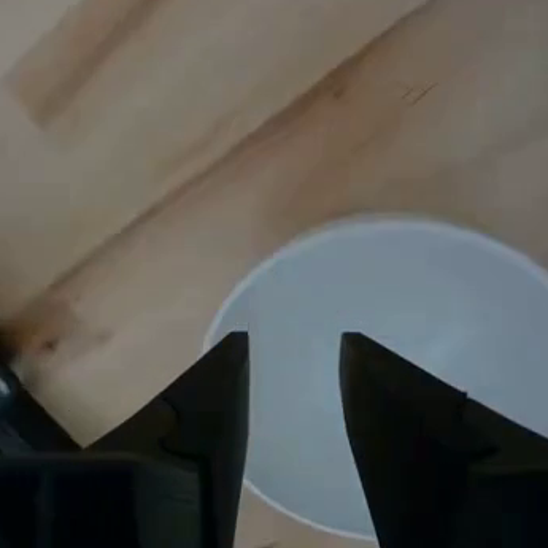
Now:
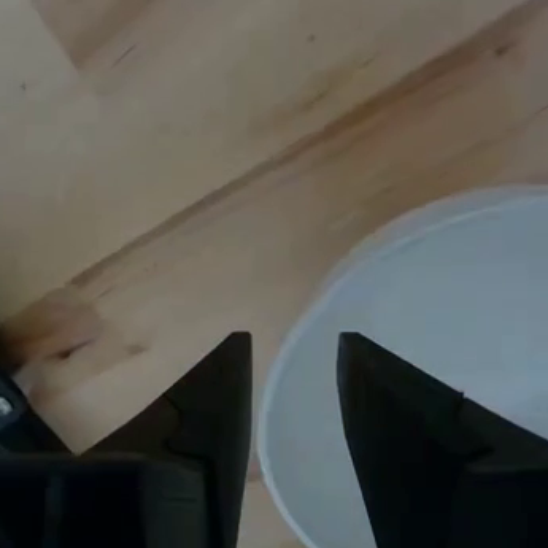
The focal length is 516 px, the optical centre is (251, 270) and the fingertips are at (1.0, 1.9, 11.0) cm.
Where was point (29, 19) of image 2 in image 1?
[4, 94]
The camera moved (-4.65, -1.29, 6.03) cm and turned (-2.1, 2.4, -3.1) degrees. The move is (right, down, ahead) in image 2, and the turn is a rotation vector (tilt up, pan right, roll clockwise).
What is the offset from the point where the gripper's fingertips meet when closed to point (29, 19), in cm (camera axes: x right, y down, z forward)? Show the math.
In image 1: (4, 94)
Lens distortion: small
Corrected for the turn = (4, 94) rotated by (2.1, -2.4, 3.1) degrees = (-16, 54)
Disparity in x = -16 - 29 = -45 px
Pixels from centre = -16 - 251 = -267 px
Depth = (focal length × move right - pixels from centre × move ahead) / disparity = (516 × (-4.65) - (-267) × 6.03) / (-45) = (-2399.4 - (-1610.01)) / (-45) = -789.39 / (-45) = 17.5 cm
Right of the camera = (x - centre x) × depth / focal length = (29 - 251) × 17.5 / 516 = -7.5 cm
Down from the camera = (y - centre y) × depth / focal length = (19 - 270) × 17.5 / 516 = -8.5 cm
From the fingertips = (right, down, depth) - fingertips = (-7.5, -8.5, 17.5) - (1.0, 1.9, 11.0) = (-8.5, -10.4, 6.5) cm
Between the fingers? no
